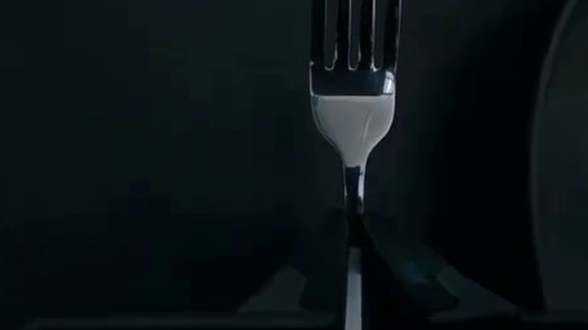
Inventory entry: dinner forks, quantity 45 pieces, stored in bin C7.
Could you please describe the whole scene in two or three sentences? A shiny metal fork stands out against a very dark, almost black background, with its tines pointing towards the top of the photo. A faint curved edge can be seen at the right, and some dim, angular shapes lie near the bottom.
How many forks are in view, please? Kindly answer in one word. One
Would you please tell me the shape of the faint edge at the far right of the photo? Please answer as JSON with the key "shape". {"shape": "curved"}
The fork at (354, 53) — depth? about 10.8 cm
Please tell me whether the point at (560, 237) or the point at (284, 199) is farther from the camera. the point at (560, 237)
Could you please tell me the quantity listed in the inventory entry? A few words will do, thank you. 45 pieces
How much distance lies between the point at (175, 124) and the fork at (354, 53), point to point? about 5.7 cm
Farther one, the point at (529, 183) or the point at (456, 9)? the point at (456, 9)
